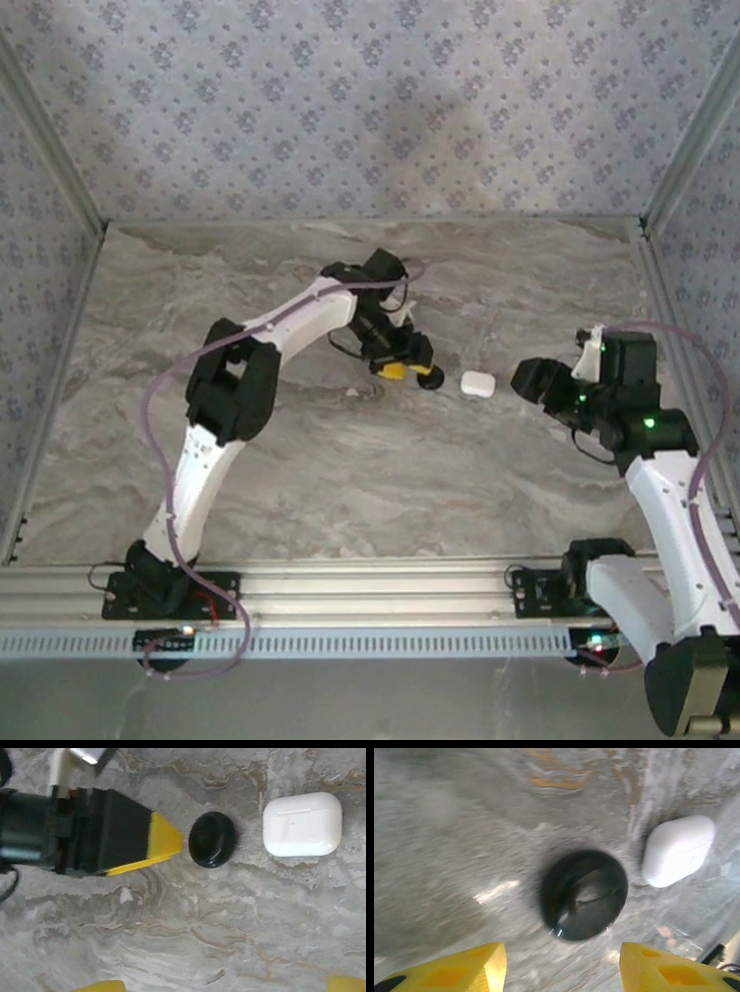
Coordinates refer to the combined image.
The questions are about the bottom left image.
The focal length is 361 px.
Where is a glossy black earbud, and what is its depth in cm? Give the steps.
Pixel: (211, 840)
Edge pixels: (199, 866), (225, 814)
Apparent size = √((225 - 199)² + (866 - 814)²) = 58 px
True size ≈ 4.8 cm
Distance from the camera = focal length · true size / apparent size = 361 · 4.8 / 58 = 29.9 cm
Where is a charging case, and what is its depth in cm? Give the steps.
Pixel: (303, 825)
Edge pixels: (263, 826), (343, 823)
Apparent size = √((343 - 263)² + (826 - 823)²) = 80 px
True size ≈ 5.8 cm
Distance from the camera = focal length · true size / apparent size = 361 · 5.8 / 80 = 26.2 cm
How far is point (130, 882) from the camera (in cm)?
39.7
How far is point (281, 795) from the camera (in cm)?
28.8
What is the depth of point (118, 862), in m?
0.27
